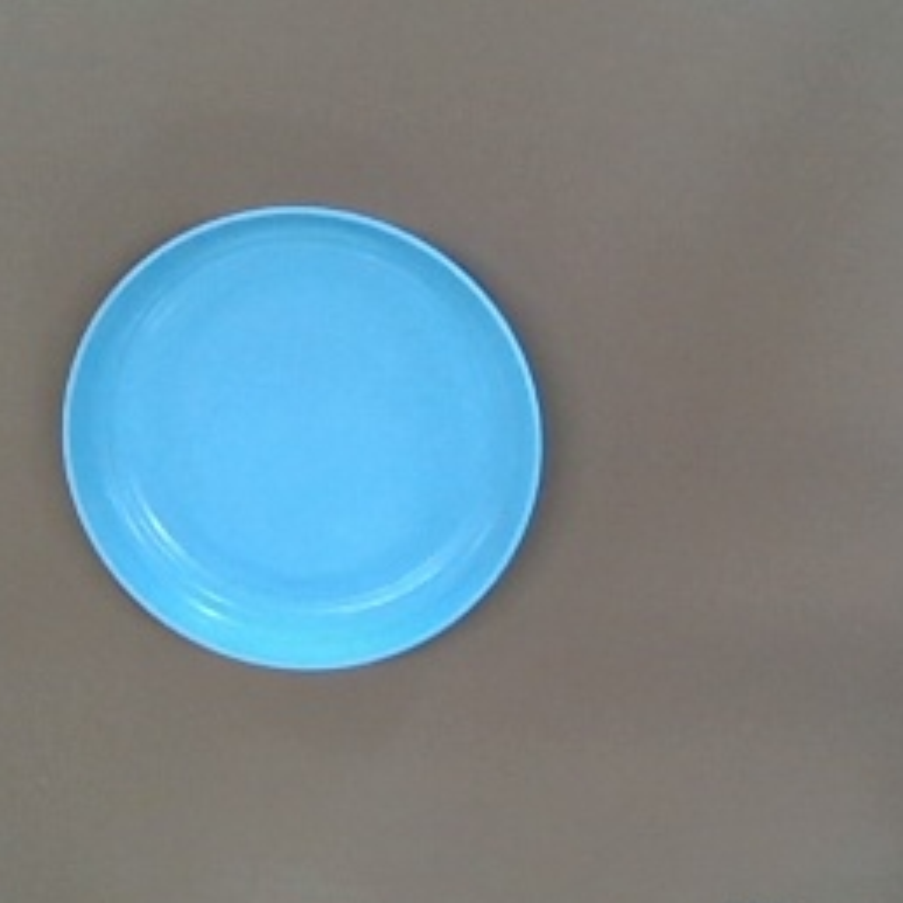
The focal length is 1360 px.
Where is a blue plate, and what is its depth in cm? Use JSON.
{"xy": [299, 407], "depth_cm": 57.6}
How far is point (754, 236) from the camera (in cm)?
55.7
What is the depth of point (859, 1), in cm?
53.2
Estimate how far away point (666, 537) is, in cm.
59.0
